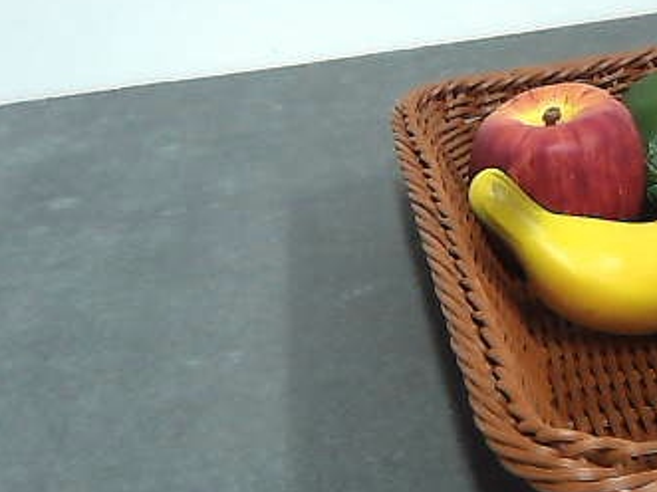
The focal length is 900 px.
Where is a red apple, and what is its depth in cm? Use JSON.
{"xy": [564, 137], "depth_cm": 33.6}
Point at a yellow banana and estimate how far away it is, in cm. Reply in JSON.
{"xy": [616, 276], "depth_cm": 30.0}
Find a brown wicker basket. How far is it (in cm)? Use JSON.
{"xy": [590, 415], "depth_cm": 30.0}
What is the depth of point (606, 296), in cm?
30.2
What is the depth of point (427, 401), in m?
0.332
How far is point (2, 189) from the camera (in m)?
0.559
